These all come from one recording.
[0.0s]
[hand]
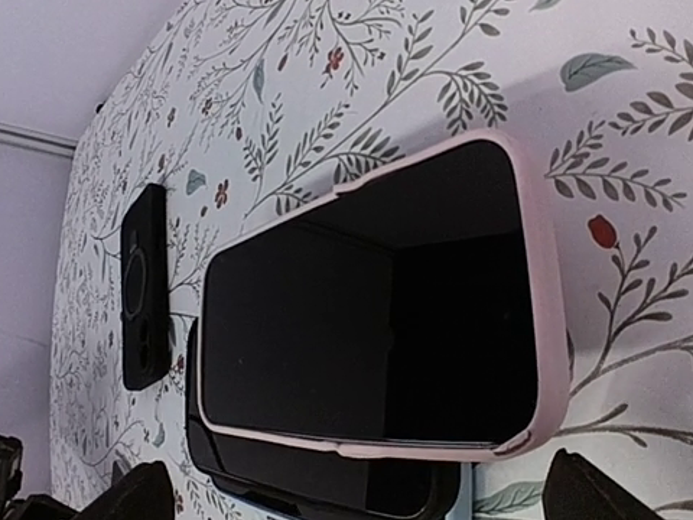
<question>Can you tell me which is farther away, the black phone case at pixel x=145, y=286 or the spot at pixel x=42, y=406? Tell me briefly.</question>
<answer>The spot at pixel x=42, y=406 is further away.</answer>
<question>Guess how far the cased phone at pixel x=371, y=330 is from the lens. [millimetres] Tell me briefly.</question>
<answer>The cased phone at pixel x=371, y=330 sits about 129 mm away.</answer>
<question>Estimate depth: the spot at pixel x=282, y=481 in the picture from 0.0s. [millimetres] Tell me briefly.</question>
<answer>Around 161 mm.</answer>
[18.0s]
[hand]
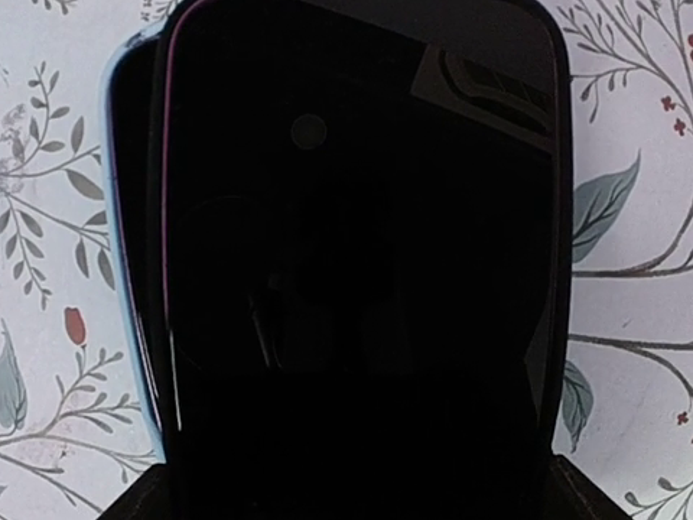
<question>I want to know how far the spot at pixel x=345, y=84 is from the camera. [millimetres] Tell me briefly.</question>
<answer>85 mm, roughly.</answer>
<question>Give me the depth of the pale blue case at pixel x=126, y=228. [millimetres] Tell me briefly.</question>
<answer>Depth: 97 mm.</answer>
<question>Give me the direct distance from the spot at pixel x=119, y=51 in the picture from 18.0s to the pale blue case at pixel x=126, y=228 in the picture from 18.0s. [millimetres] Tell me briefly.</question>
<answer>I'd say 45 mm.</answer>
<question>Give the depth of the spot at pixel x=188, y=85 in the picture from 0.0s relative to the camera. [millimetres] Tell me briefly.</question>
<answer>I'd say 358 mm.</answer>
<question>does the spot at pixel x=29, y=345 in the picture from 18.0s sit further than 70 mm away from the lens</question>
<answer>Yes</answer>
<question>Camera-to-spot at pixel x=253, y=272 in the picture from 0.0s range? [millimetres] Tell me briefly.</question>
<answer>174 mm or so.</answer>
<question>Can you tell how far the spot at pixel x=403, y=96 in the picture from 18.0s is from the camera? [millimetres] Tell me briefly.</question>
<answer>Looks like 86 mm.</answer>
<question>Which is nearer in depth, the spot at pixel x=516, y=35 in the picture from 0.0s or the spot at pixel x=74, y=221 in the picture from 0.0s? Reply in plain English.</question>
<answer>Looks like the spot at pixel x=516, y=35 in the picture from 0.0s.</answer>
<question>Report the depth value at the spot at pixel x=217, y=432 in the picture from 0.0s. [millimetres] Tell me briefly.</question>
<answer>It's about 194 mm away.</answer>
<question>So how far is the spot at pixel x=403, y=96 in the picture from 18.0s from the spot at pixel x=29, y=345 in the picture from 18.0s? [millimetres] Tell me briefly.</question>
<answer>Straight line: 111 mm.</answer>
